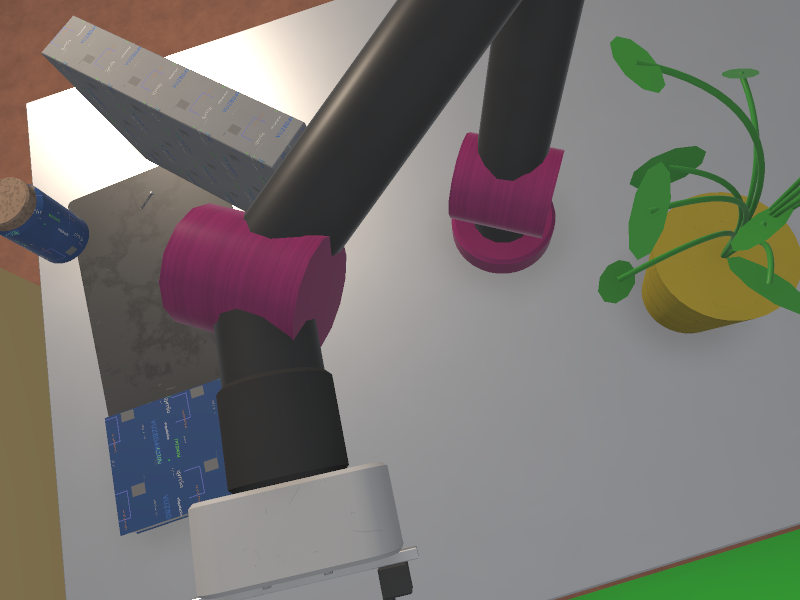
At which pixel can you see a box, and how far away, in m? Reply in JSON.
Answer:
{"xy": [176, 113], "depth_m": 0.522}

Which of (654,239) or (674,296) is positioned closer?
(654,239)

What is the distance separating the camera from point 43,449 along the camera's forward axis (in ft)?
3.66

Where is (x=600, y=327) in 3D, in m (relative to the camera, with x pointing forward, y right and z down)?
(0.607, 0.210, 0.029)

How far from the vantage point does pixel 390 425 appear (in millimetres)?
602

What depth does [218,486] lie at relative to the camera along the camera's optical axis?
57.3cm

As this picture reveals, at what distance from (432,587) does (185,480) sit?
0.863ft

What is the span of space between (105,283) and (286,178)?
0.44m

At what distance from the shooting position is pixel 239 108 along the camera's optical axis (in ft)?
1.69

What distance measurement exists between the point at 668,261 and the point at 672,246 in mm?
15

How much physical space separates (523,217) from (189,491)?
16.48 inches

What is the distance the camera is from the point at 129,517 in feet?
1.88

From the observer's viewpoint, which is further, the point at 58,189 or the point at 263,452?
the point at 58,189

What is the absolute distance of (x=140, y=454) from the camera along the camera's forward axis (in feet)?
1.95

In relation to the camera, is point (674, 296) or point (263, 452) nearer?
point (263, 452)

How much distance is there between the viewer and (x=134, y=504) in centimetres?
57.8

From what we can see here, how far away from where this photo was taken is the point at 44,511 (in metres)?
1.07

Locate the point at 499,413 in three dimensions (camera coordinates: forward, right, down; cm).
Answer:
(59.2, 10.1, 11.6)
